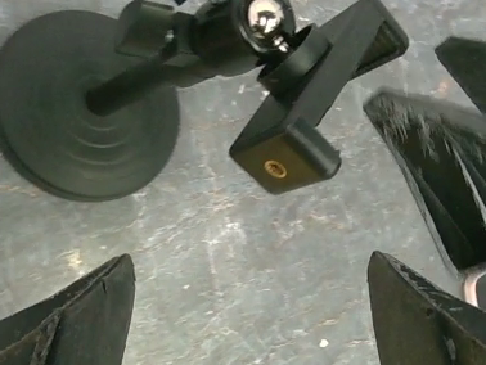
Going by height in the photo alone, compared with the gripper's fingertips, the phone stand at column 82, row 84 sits higher.
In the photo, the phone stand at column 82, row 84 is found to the left of the gripper.
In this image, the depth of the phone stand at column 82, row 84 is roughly 28.3 centimeters.
